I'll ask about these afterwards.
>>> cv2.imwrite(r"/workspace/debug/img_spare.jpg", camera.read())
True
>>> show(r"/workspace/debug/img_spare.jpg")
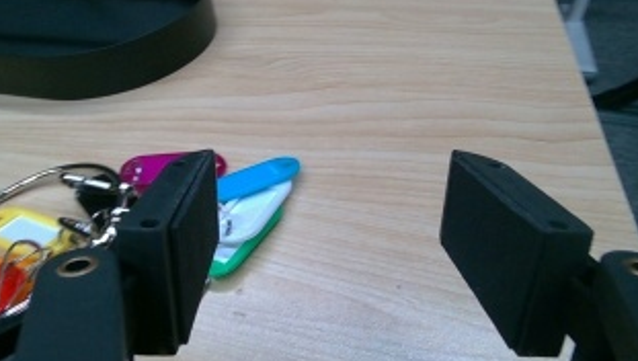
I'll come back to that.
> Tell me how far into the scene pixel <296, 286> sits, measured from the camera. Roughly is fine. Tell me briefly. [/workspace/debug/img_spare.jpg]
Approximately 17 centimeters.
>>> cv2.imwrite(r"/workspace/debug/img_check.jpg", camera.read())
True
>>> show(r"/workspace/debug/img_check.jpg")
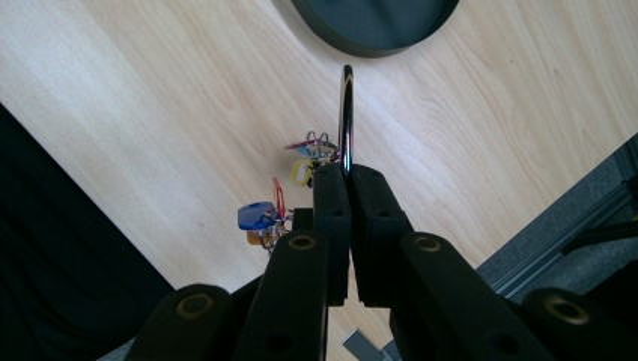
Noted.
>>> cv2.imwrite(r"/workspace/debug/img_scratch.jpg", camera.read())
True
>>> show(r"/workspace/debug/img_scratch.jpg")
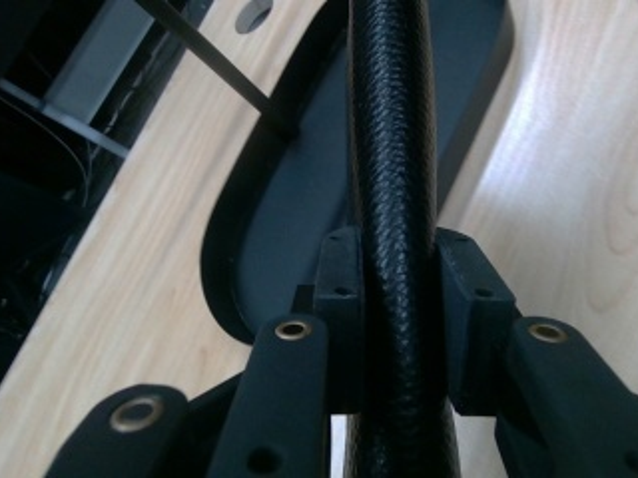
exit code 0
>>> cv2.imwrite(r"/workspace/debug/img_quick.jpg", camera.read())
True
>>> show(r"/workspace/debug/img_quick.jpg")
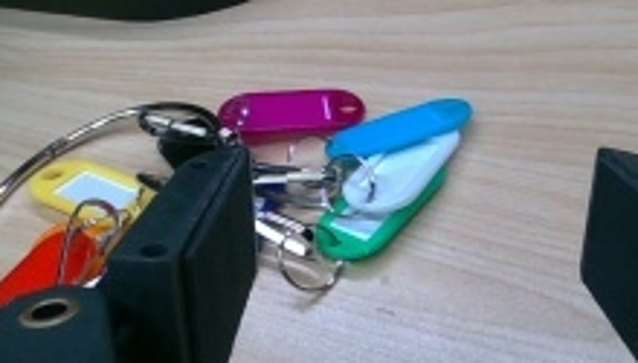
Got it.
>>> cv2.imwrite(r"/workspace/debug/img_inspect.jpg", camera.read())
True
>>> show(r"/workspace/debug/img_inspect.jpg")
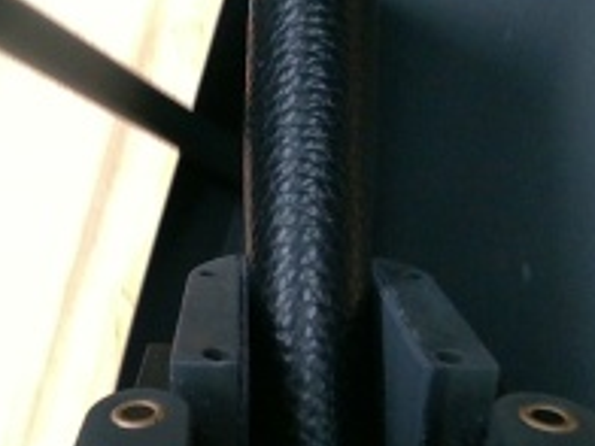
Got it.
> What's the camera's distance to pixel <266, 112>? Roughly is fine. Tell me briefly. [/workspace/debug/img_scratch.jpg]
Pixel <266, 112> sits about 32 centimeters away.
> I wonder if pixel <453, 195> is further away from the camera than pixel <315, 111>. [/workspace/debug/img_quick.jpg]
nope
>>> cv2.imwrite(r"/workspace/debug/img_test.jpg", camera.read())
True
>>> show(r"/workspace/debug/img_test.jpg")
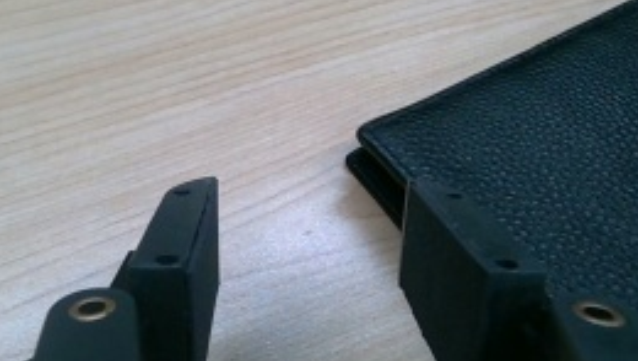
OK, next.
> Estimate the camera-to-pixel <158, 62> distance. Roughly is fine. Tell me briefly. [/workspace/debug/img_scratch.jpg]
I'd say 170 centimeters.
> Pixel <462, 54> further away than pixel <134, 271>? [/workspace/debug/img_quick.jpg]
yep
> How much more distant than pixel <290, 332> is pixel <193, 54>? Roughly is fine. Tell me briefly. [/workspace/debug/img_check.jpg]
22 centimeters farther.
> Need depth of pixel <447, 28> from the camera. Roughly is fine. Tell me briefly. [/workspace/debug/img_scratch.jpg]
Somewhere near 29 centimeters.
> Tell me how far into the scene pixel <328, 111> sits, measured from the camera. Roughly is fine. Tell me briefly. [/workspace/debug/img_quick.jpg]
Looks like 21 centimeters.
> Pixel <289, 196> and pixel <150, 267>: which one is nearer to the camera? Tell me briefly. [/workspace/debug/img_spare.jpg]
Pixel <150, 267> is the nearer one.
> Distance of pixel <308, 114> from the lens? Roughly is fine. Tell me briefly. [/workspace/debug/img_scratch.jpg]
Roughly 34 centimeters.
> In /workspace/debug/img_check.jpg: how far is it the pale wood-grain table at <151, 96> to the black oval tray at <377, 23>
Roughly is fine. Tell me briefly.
Roughly 20 centimeters.
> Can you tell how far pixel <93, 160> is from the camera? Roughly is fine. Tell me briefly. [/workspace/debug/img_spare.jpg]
22 centimeters, roughly.
